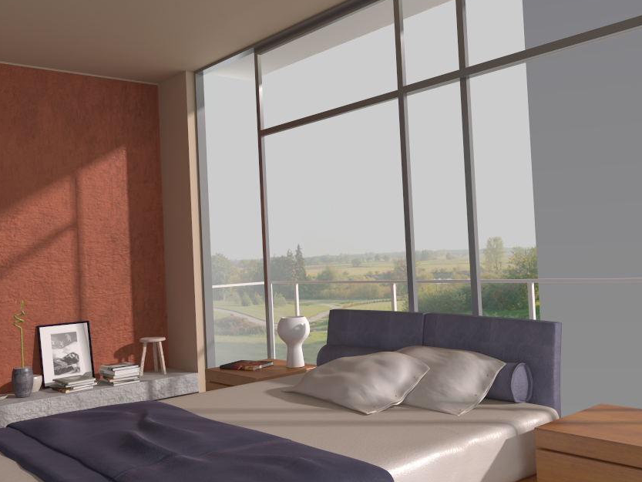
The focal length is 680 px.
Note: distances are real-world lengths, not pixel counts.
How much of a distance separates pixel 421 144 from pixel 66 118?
720 inches

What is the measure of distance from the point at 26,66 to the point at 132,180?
54.1 inches

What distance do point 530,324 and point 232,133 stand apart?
21010mm

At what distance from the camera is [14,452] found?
2777mm

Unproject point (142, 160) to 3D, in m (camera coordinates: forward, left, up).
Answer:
(6.89, 1.78, 0.80)

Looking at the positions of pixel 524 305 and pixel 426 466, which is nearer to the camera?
pixel 426 466

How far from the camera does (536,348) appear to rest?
3.32m

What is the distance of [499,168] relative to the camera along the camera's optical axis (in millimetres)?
23593

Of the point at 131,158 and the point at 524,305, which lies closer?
the point at 131,158

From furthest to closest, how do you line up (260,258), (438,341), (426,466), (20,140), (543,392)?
(260,258) → (20,140) → (438,341) → (543,392) → (426,466)

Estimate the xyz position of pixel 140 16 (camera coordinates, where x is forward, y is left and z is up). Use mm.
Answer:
(5113, 1340, 1668)

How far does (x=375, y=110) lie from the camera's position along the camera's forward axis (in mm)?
23622

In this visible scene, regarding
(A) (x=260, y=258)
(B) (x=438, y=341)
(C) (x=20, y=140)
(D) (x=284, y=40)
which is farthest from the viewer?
(A) (x=260, y=258)

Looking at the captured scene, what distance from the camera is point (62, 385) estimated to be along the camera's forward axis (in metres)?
5.87

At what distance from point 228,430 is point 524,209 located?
72.3 feet

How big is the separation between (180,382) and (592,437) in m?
4.50

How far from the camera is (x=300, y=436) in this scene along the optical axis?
285cm

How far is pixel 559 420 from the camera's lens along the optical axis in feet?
9.45

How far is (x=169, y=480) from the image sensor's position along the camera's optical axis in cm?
227

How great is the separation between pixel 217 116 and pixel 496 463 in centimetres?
2188

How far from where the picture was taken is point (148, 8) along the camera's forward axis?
4.95m

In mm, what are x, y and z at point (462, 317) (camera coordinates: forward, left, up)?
(3699, -768, -415)

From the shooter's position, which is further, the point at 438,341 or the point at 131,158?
the point at 131,158
